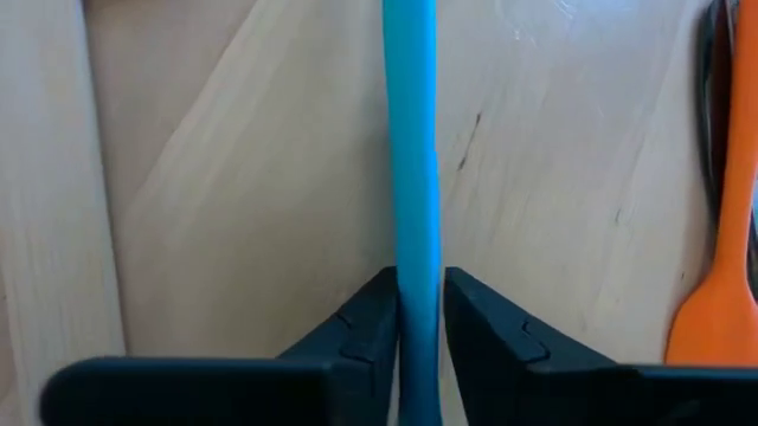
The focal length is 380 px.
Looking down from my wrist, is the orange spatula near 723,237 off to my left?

No

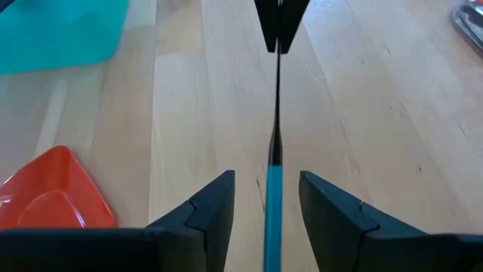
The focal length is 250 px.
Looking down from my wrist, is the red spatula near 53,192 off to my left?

Yes

